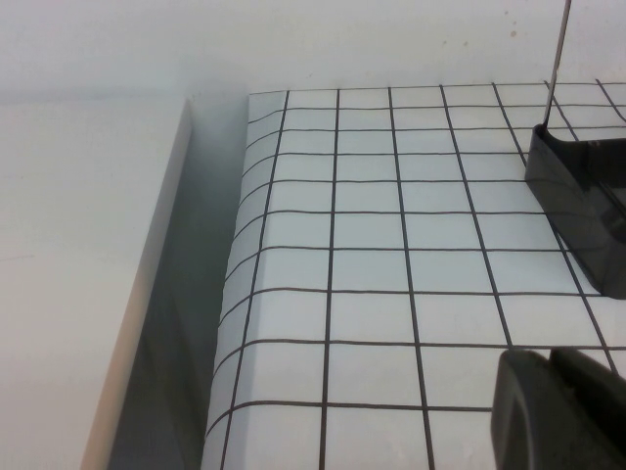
> How far into the scene is point 395,448, counting from the camera? Give it in cm.
Approx. 26.3 cm.
> How far into the scene is point 15,315, counting from the camera? Give it in cm.
Approx. 34.4 cm.
> How far into the scene is point 421,397, counting from the camera? Give it in cm.
Approx. 28.3 cm.
> How far into the scene is point 256,349, counting from the camera? Give it in cm.
Approx. 31.2 cm.
> How far into the scene is point 254,384, counting from the camera? Give it in cm.
Approx. 29.5 cm.
> How far into the scene is point 608,384, counting from the camera? Give it in cm.
Approx. 9.4 cm.
